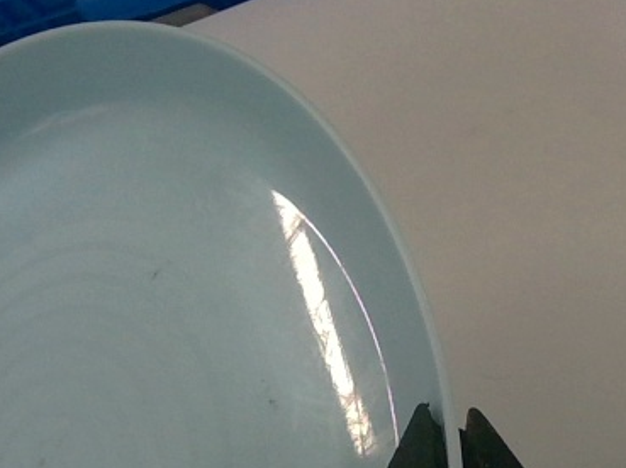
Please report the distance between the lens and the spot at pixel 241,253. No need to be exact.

About 13 centimeters.

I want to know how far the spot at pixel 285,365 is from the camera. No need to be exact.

About 12 centimeters.

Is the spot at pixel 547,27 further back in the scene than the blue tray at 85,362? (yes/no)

Yes.

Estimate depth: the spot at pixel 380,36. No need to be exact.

About 44 centimeters.

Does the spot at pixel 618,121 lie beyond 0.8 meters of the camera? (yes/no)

No.

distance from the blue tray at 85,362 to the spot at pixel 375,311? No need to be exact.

About 6 centimeters.

